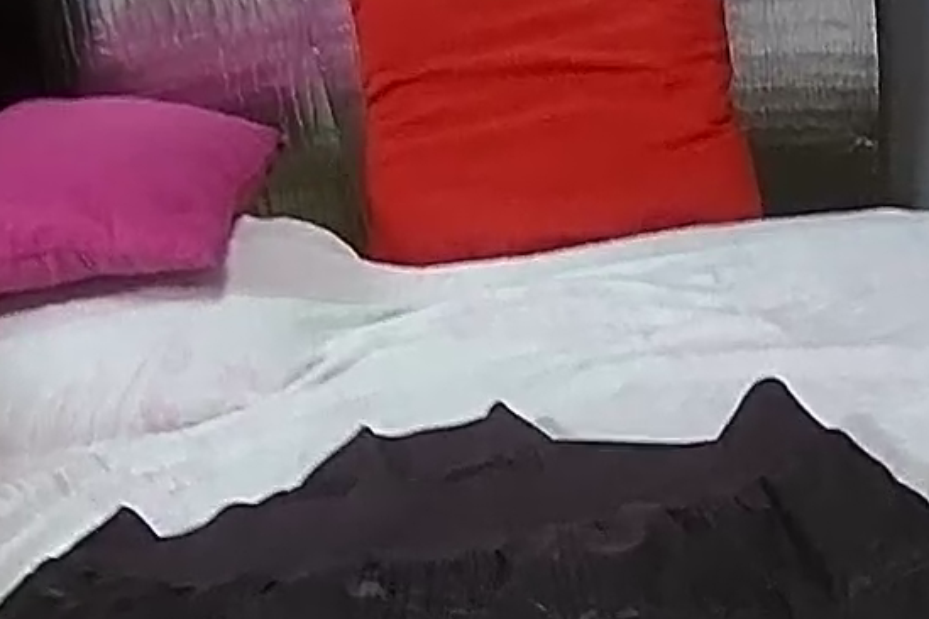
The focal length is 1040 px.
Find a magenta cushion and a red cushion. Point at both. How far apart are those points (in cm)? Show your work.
Magenta cushion: at (49, 195), depth ~ 77.8 cm
Red cushion: at (549, 97), depth ~ 102.3 cm
Difference across the image ~ 44.1 cm
Depth difference = 102.3 - 77.8 = 24.5 cm
Straight-line distance = sqrt(difference across the image**2 + depth difference**2) = sqrt(44.1**2 + 24.5**2) = 50.4 cm
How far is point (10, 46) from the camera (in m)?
1.061
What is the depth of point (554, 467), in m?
0.583
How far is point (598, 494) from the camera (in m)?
0.545
